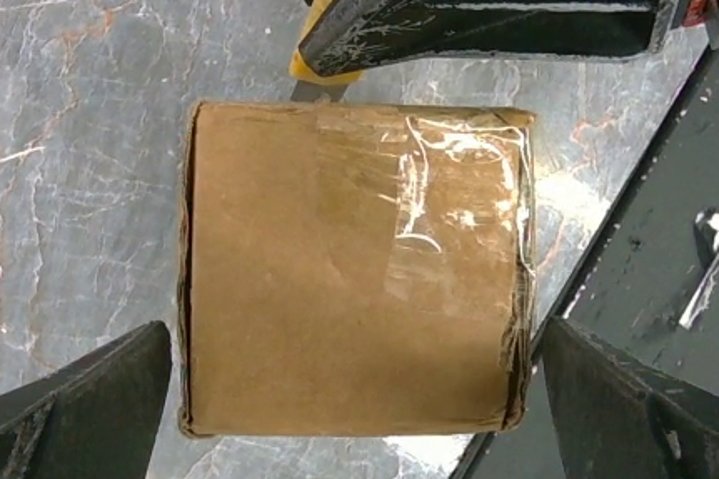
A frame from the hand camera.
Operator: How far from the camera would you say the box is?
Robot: Approx. 5 inches
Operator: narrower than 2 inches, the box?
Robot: No
